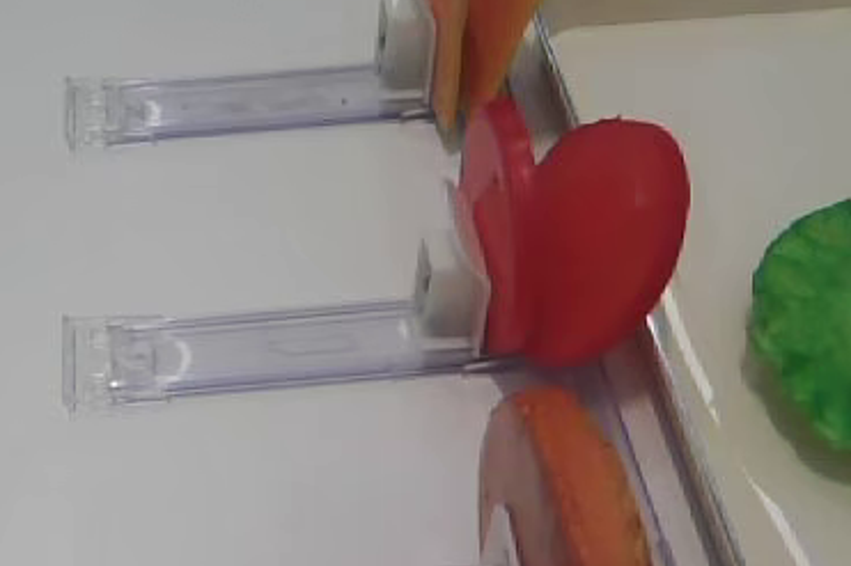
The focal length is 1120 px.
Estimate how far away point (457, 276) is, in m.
0.36
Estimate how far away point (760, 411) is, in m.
0.38
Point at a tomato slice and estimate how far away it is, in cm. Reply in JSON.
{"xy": [613, 189], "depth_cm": 32.7}
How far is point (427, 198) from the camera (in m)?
0.44
